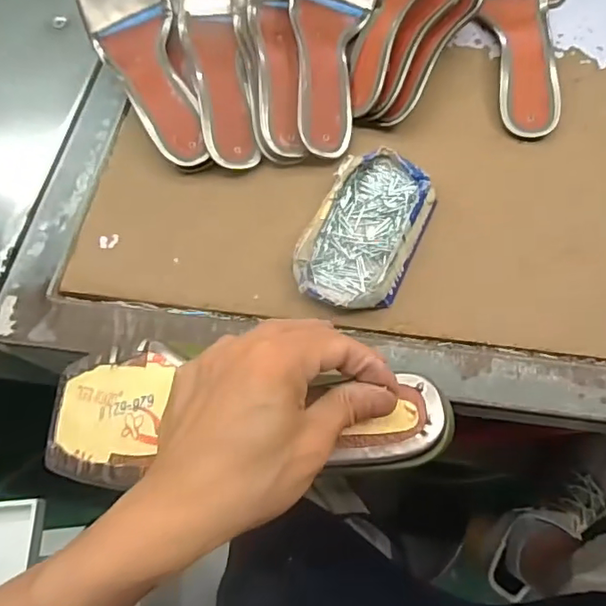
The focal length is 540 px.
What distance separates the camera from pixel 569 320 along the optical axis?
1.210 ft

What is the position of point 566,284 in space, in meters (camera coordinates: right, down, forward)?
(0.192, -0.014, 0.372)

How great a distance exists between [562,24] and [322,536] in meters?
0.536

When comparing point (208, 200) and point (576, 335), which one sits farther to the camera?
point (208, 200)

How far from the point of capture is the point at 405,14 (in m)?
0.441

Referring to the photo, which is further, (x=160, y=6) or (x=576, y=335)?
(x=160, y=6)

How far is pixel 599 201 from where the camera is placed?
39.7 centimetres

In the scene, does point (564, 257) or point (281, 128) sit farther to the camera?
point (281, 128)

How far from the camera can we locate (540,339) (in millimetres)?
368

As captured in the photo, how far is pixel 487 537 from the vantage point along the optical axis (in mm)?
667

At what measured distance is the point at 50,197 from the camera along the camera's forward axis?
47.2cm

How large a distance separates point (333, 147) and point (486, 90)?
150mm

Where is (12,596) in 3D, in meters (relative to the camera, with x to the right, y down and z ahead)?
(-0.107, 0.108, 0.223)

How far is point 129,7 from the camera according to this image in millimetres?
491

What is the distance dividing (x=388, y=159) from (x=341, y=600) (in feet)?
1.226

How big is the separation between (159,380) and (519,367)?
0.234 meters

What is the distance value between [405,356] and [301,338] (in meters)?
0.140

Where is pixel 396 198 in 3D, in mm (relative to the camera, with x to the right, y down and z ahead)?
(76, -84, 416)

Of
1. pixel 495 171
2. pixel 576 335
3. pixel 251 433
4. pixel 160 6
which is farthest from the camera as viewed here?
pixel 160 6

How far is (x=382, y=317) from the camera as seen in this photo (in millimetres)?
388

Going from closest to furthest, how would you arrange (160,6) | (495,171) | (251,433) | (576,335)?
(251,433) → (576,335) → (495,171) → (160,6)

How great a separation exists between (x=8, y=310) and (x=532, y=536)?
1.866 feet

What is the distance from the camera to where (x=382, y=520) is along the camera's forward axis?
92.2 cm
